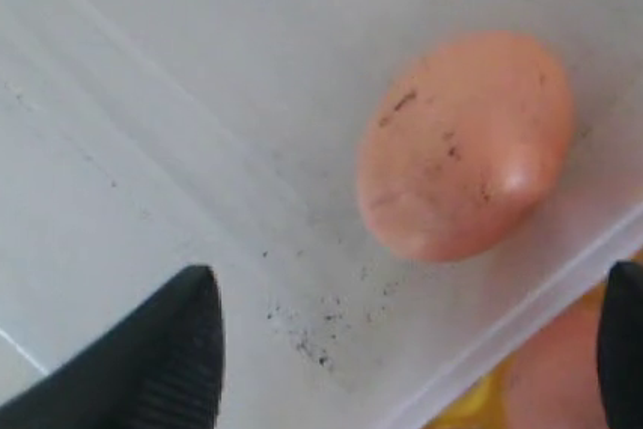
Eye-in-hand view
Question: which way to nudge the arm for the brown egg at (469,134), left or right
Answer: Right.

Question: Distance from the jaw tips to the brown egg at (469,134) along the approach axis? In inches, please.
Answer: 1.4 inches.

